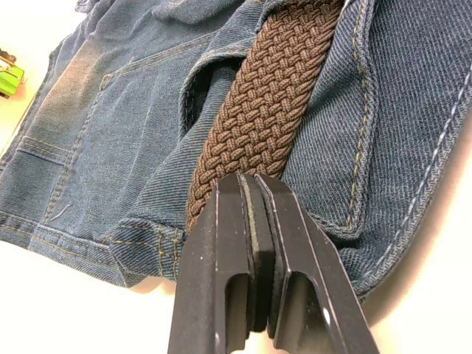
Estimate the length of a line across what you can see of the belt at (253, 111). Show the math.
True size ≈ 2.6 cm
Opposite edges: (225, 100), (297, 129)
Size in the image = sqrt((297 - 225)^2 + (129 - 100)^2) = 78 px
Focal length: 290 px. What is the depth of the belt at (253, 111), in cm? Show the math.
Depth = focal length * true size / size in the image = 290 * 2.6 / 78 = 9.7 cm
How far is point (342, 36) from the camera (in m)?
0.10
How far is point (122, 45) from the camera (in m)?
0.28
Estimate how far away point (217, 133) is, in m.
0.10
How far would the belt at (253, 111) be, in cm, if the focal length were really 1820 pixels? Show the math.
Depth = focal length * true size / size in the image = 1820 * 2.6 / 78 = 60.7 cm
